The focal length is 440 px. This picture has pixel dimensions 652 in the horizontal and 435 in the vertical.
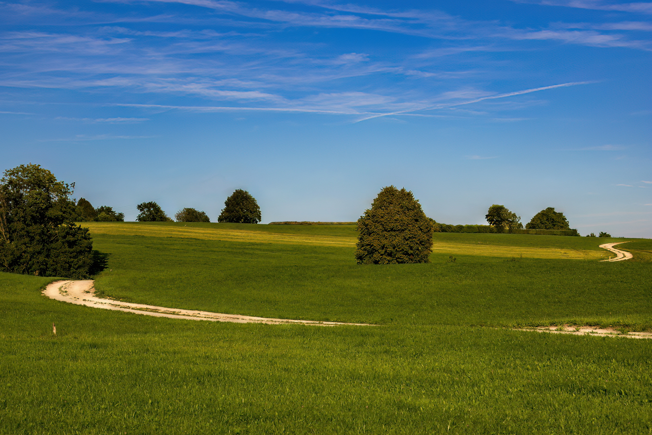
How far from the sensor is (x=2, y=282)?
110ft

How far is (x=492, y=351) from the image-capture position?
11.7 meters

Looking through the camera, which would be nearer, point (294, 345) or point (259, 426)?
point (259, 426)

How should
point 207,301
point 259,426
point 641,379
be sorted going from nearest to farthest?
point 259,426, point 641,379, point 207,301

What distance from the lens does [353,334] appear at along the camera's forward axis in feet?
51.0

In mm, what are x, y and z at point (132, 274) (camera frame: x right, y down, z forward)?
(-18031, 5336, 41000)

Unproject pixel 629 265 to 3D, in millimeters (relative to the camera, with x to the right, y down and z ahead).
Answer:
(22267, 3527, 32312)

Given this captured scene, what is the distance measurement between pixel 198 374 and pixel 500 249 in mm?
68713

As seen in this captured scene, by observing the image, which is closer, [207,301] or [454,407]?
[454,407]

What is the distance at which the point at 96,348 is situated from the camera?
12.2 m

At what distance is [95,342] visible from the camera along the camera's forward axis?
43.3 feet

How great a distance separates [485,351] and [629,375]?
134 inches

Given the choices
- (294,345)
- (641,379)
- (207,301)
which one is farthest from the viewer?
(207,301)

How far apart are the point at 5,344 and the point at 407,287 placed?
2314 centimetres

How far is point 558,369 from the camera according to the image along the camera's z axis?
9.78 m

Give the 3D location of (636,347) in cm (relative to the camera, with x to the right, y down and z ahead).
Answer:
(820, 343, 1164)

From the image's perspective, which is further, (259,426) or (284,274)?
(284,274)

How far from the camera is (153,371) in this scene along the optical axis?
9.79 m

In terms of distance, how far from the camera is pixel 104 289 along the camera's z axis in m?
34.7

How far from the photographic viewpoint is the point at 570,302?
25266mm

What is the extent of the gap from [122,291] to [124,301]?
12.2ft

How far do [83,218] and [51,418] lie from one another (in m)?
42.0

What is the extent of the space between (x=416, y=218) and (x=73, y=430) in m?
37.4
